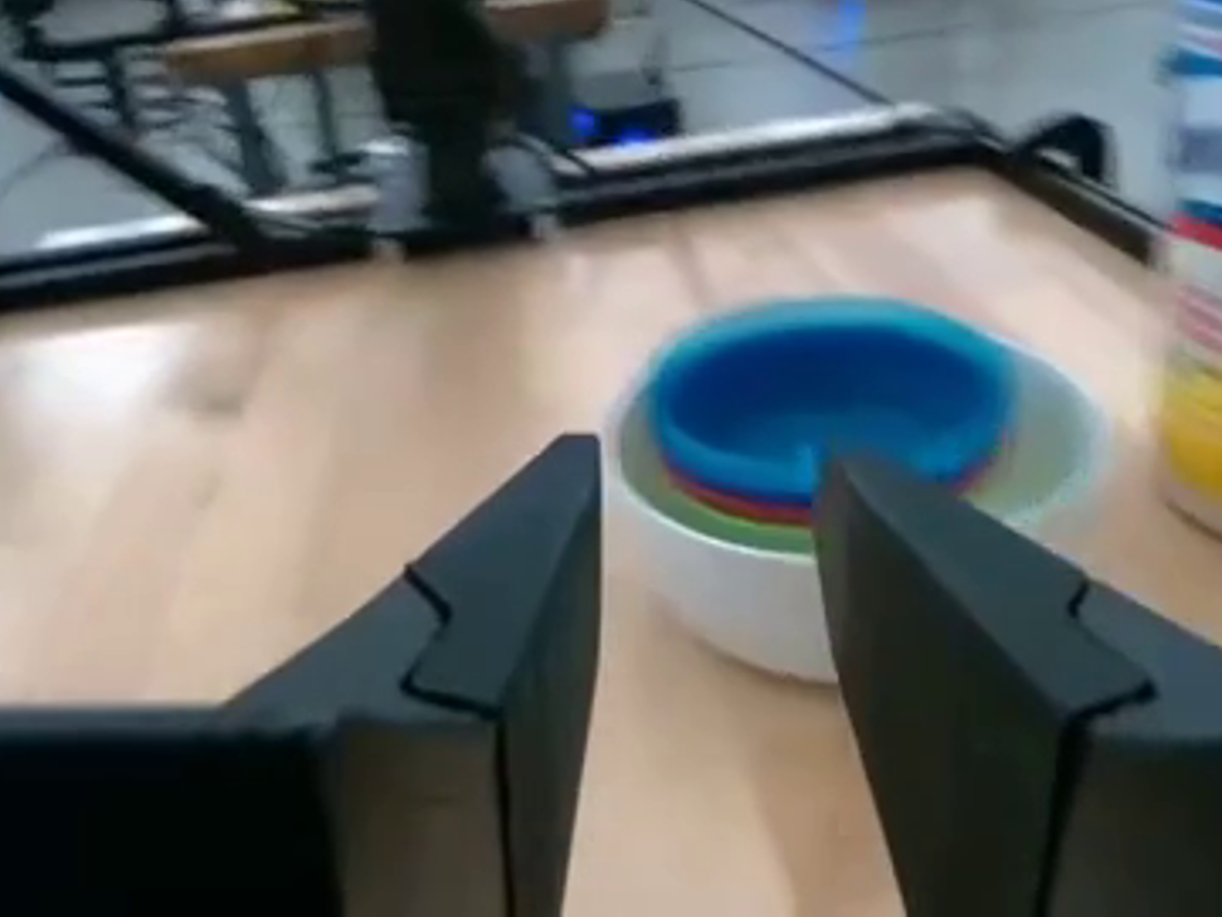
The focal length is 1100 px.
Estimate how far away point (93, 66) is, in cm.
200.2
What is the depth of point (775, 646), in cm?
32.2
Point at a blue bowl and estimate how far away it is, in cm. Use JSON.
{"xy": [829, 399], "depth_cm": 40.6}
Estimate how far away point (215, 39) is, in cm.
198.0
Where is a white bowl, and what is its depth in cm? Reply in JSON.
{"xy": [731, 589], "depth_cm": 31.4}
